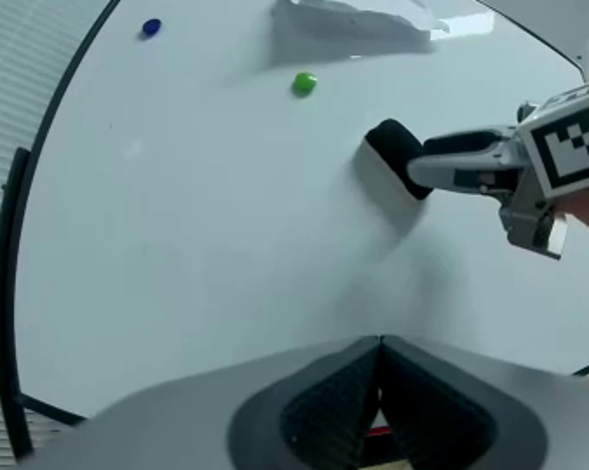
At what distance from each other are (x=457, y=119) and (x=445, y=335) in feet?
1.032

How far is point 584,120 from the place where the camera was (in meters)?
0.091

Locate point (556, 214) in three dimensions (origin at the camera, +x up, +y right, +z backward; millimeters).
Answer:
(15, 249, -172)

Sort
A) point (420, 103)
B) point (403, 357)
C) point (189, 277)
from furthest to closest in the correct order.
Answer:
point (420, 103) → point (189, 277) → point (403, 357)

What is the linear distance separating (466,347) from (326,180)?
27.6 centimetres

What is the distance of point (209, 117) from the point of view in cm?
29.4

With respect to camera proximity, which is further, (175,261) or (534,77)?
(534,77)

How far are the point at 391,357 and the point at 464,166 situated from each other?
0.584ft

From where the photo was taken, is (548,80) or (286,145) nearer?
(286,145)

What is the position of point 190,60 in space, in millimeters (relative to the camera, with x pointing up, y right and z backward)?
(214, -143, -300)

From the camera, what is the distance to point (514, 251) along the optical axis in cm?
29.9

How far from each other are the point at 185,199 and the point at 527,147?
1.033 ft

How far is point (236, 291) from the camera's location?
27.3 centimetres

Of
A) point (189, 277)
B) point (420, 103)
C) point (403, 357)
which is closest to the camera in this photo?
point (403, 357)

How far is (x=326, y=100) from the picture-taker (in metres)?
0.307

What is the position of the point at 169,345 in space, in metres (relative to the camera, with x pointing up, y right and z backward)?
(-0.109, -0.128, -0.261)

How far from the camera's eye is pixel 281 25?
1.034 feet

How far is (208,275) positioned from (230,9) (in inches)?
14.08

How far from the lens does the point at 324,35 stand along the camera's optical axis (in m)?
0.318

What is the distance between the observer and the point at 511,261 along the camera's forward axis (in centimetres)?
29.6

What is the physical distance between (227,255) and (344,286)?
0.125 meters

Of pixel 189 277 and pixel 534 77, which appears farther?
pixel 534 77

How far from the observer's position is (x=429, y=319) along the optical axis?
0.279 meters
